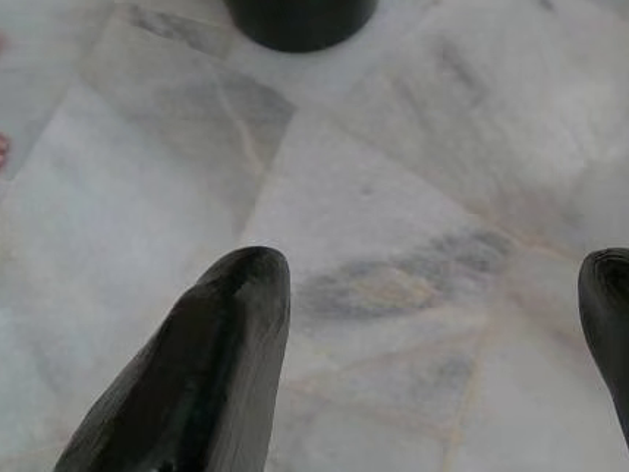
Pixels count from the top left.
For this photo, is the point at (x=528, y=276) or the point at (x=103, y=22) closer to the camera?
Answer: point at (x=528, y=276)
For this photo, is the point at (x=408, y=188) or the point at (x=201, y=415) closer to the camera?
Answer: point at (x=201, y=415)
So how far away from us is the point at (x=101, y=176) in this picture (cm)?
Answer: 82.5
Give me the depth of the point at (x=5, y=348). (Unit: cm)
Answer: 75.5
